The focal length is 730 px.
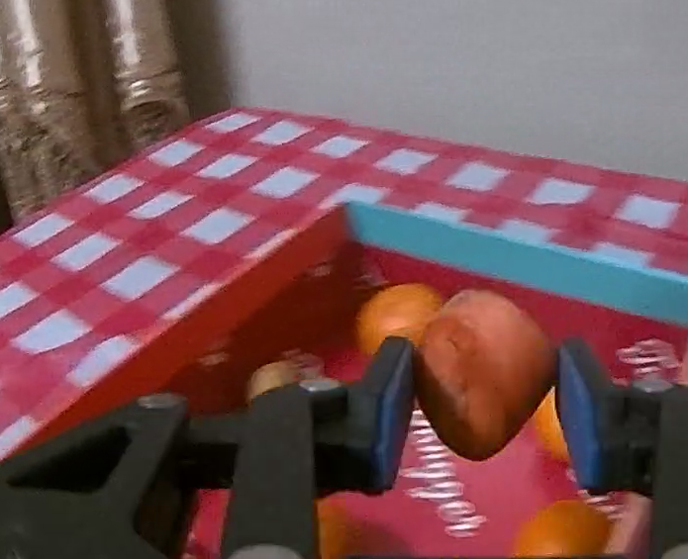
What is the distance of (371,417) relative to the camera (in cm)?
10.4

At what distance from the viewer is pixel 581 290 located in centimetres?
27.4

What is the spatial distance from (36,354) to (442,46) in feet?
1.167

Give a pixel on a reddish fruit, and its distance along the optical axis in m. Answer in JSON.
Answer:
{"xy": [482, 385], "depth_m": 0.125}

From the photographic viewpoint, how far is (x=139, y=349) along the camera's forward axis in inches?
9.75

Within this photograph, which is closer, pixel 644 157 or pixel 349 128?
pixel 644 157

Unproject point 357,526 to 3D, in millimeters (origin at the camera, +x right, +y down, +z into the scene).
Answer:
(2, 82, 236)

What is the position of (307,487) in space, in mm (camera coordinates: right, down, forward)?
(-4, 22, 75)

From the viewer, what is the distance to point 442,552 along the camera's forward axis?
0.231m

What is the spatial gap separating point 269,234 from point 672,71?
27.2 centimetres

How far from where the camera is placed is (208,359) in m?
0.276

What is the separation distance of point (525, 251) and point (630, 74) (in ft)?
0.771

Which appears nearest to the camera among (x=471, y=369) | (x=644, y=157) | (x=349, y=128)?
(x=471, y=369)

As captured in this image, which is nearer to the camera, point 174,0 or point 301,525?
point 301,525

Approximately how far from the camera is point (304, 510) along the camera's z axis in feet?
0.233

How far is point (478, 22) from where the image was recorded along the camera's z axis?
495mm

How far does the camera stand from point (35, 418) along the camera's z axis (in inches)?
12.14

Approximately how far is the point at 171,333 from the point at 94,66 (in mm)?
458
